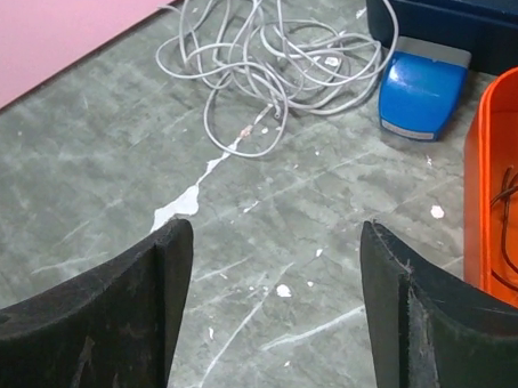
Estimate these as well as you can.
Query: Someone sharing the camera's viewpoint is told to glance toward the blue eraser. With 12 o'clock straight ahead, should they glance nearer 3 o'clock or 9 o'clock?
Result: 3 o'clock
Query: Would the test x > width / 2 evaluate to true for the blue eraser?
Result: yes
